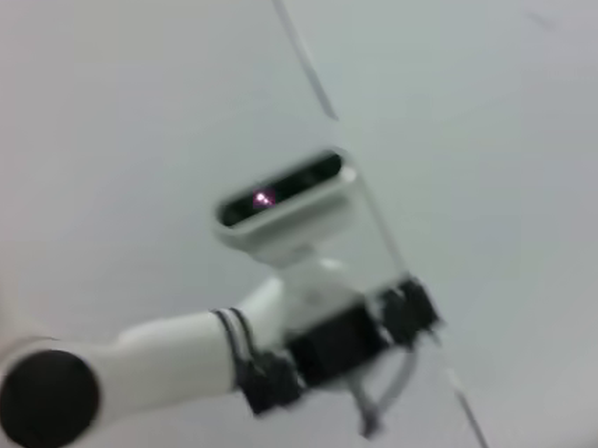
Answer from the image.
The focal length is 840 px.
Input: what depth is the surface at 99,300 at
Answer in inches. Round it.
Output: That's 31 in.
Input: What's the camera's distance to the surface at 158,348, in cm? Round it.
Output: Maybe 52 cm.
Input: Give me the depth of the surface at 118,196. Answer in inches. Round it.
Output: Its depth is about 31 in.
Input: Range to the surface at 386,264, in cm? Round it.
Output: The surface at 386,264 sits about 81 cm away.
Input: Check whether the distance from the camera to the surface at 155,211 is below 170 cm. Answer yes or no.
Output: Yes.
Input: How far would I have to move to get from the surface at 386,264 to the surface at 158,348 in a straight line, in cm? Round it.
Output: Roughly 34 cm.
